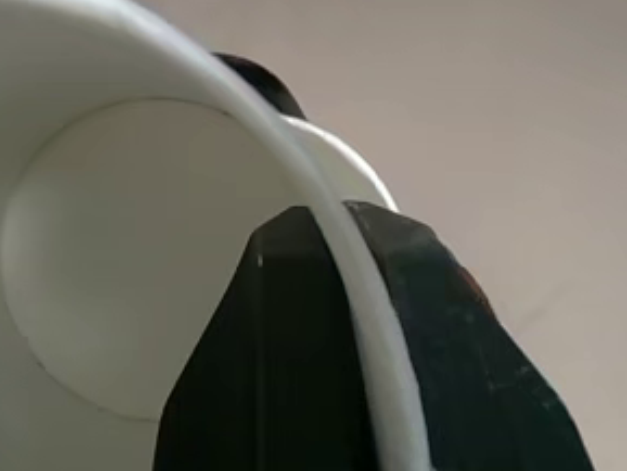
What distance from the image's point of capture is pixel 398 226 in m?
0.07

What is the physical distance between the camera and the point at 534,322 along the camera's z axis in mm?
251

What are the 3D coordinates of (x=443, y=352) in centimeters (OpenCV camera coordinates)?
(0.9, 0.8, 6.4)

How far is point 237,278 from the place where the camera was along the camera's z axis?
0.07 m

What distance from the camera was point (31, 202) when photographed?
124 mm

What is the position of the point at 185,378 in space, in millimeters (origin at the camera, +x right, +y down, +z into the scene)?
(-9, 10, 63)

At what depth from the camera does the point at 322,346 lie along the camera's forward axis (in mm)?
65

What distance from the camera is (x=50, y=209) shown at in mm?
124

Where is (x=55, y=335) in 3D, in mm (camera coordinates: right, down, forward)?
(-41, 16, 134)

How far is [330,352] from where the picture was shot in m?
0.06

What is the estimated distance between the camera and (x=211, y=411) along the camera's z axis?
0.201 ft

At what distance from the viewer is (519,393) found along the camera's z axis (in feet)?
0.21
